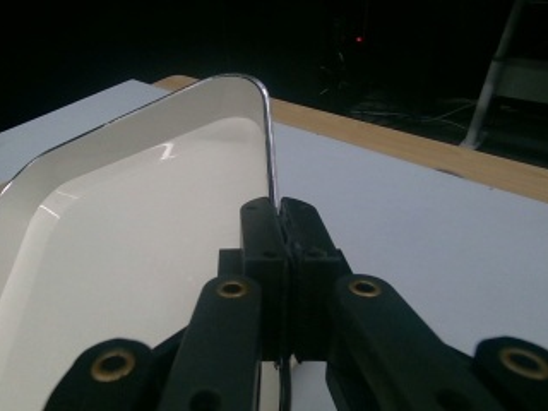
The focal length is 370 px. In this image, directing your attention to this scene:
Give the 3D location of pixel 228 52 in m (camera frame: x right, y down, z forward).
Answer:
(-0.185, -0.618, 1.487)

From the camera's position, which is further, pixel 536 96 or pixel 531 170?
pixel 536 96

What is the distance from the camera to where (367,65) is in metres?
1.958

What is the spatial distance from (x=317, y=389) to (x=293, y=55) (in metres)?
1.648

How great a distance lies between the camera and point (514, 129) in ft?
5.842

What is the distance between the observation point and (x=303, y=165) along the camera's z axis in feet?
1.397

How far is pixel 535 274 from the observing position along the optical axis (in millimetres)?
300

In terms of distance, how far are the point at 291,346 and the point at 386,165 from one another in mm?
367

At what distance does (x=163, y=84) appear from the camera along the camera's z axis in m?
0.679

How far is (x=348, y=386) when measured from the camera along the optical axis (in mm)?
68

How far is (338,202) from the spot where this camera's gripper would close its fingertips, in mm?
267

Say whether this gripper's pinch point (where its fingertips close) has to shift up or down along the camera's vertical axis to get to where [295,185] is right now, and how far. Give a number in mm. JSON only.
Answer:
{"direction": "up", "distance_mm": 27}

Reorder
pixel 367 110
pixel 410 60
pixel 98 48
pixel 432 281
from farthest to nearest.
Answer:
1. pixel 367 110
2. pixel 410 60
3. pixel 98 48
4. pixel 432 281

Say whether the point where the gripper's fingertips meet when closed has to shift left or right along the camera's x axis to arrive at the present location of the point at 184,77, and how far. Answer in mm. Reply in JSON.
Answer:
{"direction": "left", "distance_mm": 172}

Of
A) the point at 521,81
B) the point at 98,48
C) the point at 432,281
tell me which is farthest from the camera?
the point at 521,81

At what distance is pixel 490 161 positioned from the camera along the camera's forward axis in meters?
0.457

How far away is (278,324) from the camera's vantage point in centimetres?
7.9

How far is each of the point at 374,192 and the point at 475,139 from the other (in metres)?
1.476

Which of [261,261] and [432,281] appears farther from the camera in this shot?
[432,281]

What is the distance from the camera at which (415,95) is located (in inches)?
72.87

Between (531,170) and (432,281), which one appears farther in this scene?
(531,170)

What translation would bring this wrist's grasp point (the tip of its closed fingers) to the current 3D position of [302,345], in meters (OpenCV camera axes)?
(0.007, 0.024, -0.032)

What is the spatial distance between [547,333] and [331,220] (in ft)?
0.566

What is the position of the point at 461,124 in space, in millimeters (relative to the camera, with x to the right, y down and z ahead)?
(872, -381, 1814)

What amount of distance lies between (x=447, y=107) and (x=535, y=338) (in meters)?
1.882

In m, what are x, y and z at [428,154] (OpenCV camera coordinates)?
(0.188, -0.062, 0.471)

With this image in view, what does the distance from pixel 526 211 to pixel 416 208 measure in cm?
9.5
